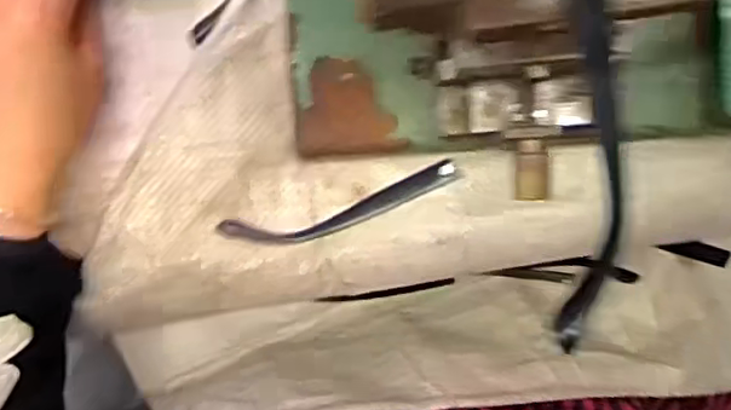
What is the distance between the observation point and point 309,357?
51.3 centimetres

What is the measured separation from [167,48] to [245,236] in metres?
0.132

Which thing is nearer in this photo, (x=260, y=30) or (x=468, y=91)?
(x=468, y=91)

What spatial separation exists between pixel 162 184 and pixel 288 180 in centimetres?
7.4

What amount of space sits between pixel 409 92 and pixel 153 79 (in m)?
0.174

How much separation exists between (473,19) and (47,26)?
254 mm

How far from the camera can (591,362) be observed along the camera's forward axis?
1.586ft

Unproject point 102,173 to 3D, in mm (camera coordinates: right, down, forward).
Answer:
(-170, -20, 475)

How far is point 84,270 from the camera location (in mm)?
439

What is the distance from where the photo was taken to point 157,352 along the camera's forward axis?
1.773 ft

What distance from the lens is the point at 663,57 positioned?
15.84 inches

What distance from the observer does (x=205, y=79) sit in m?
0.439

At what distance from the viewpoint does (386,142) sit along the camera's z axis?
1.346 feet

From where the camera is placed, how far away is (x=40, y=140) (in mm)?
410

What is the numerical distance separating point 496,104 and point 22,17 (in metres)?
0.254

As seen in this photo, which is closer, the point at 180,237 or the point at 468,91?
the point at 468,91

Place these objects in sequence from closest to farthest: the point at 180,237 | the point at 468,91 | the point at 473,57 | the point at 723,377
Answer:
1. the point at 473,57
2. the point at 468,91
3. the point at 180,237
4. the point at 723,377

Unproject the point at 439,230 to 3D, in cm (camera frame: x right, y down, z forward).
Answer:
(4.4, 1.5, 43.9)

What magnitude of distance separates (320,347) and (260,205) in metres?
0.133

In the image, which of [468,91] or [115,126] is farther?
[115,126]

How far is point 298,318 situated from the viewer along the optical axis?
0.552m

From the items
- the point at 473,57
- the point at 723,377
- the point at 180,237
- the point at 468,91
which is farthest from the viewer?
the point at 723,377

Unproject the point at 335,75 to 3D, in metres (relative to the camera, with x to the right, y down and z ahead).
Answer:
(-0.016, -0.071, 0.408)
